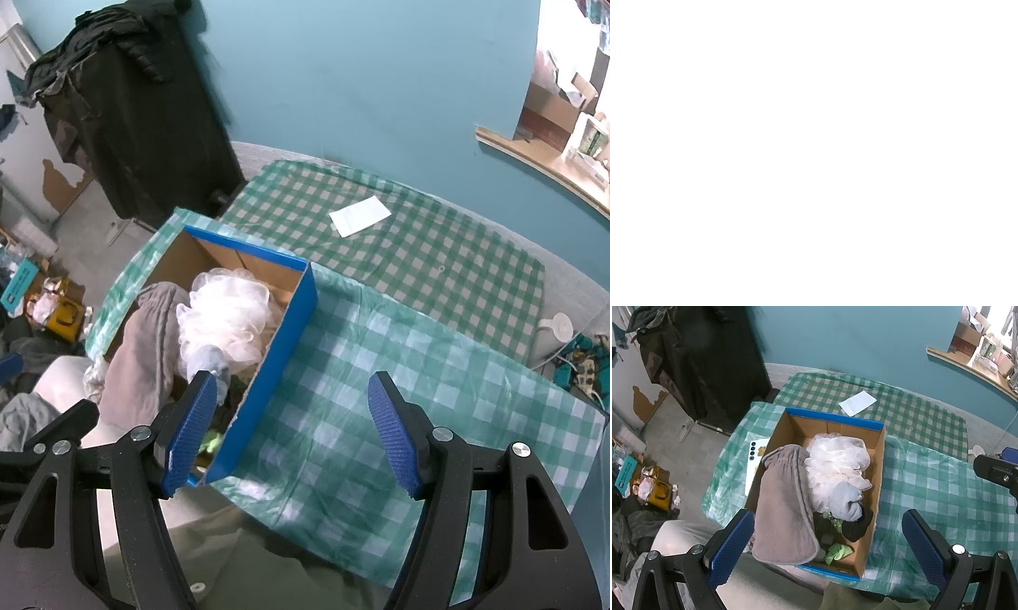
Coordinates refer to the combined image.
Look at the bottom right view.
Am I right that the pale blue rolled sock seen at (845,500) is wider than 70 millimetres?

no

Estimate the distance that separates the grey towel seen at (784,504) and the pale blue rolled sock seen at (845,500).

9.5 centimetres

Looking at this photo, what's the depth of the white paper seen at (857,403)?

96.5 centimetres

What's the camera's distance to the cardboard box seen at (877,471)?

34.1 centimetres

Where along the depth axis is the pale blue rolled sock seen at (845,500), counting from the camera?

26.6 centimetres

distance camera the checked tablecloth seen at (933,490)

40.5 centimetres

